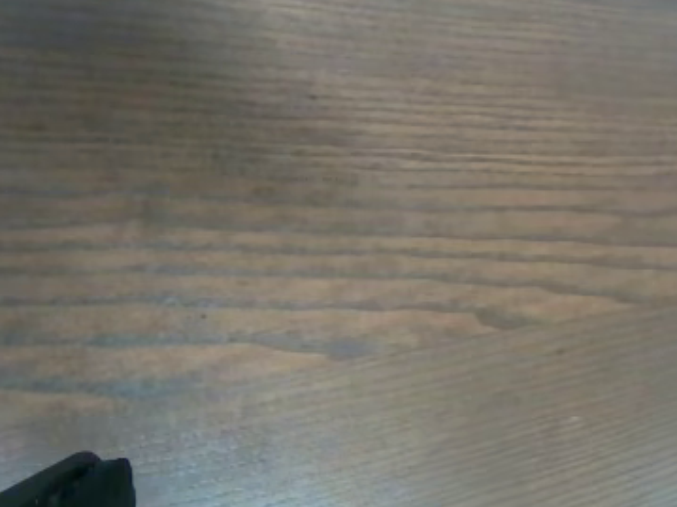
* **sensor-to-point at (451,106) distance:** 318 mm
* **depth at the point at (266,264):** 271 mm
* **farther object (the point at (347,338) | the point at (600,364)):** the point at (600,364)
